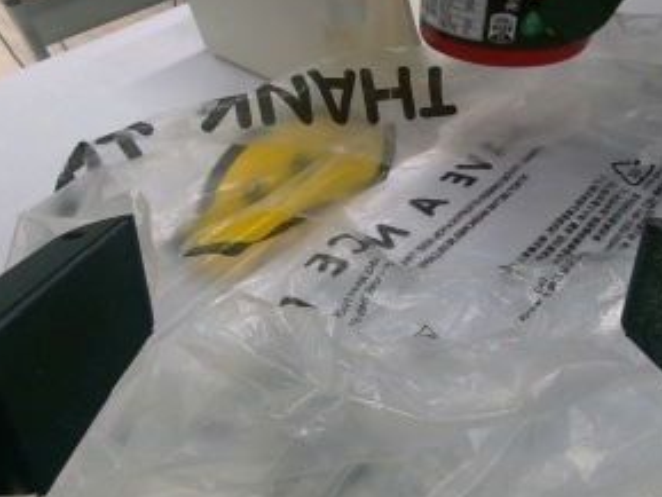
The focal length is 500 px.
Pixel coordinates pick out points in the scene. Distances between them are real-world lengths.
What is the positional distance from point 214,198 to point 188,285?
3.9cm

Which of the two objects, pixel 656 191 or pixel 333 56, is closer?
pixel 656 191

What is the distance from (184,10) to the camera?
1.438ft

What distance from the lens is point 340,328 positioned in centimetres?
16.9

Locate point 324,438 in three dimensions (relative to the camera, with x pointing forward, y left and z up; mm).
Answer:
(128, 2, -49)

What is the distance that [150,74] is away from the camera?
351 millimetres

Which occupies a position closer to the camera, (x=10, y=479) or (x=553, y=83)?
(x=10, y=479)

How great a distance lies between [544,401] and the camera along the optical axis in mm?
142

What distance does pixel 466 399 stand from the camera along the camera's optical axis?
5.75 inches

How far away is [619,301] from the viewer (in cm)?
15.8

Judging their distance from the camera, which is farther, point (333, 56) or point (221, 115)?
point (333, 56)

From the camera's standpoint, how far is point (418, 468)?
13.6 centimetres

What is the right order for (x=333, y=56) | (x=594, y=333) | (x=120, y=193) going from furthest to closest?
(x=333, y=56)
(x=120, y=193)
(x=594, y=333)

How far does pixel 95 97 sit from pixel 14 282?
0.306 m

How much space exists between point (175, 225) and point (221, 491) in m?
0.105

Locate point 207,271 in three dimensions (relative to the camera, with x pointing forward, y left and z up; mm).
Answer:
(199, 49, -9)

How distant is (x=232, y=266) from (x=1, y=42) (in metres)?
2.021

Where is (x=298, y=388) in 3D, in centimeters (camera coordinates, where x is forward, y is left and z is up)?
(12.6, 0.8, -3.5)

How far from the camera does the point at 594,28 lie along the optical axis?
6.23 inches

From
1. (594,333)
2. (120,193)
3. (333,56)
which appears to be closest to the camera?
(594,333)

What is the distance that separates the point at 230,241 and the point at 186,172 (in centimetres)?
3.3

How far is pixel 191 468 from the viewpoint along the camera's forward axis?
0.470 ft

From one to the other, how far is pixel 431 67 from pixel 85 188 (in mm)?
159
